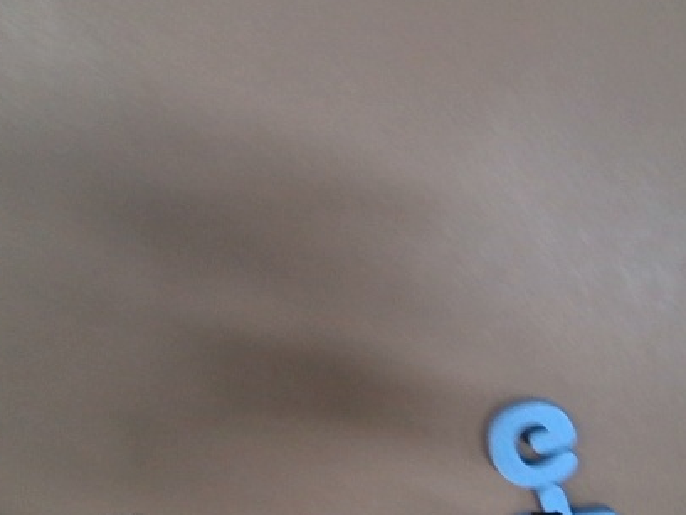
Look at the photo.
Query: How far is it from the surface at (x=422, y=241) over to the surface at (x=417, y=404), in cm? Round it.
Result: about 6 centimeters
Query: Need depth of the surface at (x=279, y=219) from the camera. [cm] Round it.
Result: about 25 centimeters
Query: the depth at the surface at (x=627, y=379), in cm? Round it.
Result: about 24 centimeters
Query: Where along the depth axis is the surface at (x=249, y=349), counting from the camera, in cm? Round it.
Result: about 25 centimeters
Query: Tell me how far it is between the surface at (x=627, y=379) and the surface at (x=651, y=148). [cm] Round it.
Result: about 9 centimeters
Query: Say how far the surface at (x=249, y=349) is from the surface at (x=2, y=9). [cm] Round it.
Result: about 15 centimeters
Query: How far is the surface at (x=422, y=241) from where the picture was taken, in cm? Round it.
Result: about 24 centimeters
